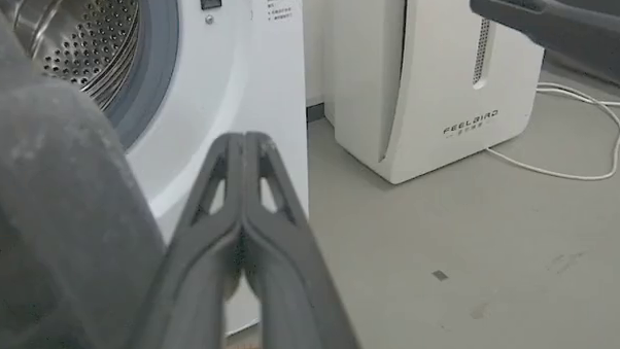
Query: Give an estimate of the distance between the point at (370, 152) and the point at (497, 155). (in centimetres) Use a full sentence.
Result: Between the point at (370, 152) and the point at (497, 155), the distance is 27.6 centimetres.
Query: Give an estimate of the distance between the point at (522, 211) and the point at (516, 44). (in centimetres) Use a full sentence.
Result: Between the point at (522, 211) and the point at (516, 44), the distance is 30.4 centimetres.
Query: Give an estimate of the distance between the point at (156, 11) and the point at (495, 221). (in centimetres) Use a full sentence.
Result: Between the point at (156, 11) and the point at (495, 221), the distance is 70.7 centimetres.
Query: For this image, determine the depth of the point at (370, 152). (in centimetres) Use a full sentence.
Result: The range from the camera to the point at (370, 152) is 103.1 centimetres.
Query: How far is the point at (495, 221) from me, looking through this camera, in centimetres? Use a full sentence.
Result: In this image, the depth of the point at (495, 221) is roughly 93.1 centimetres.
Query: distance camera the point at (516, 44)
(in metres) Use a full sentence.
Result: The range from the camera to the point at (516, 44) is 0.950 metres.
